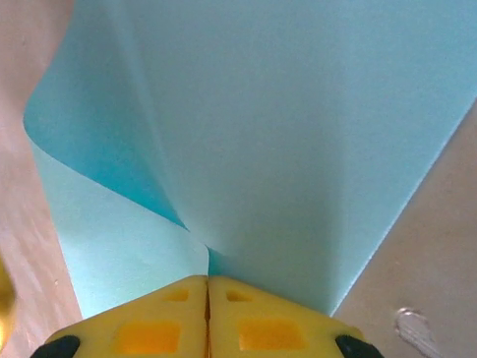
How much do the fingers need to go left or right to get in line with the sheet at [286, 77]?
right by 1.4 centimeters

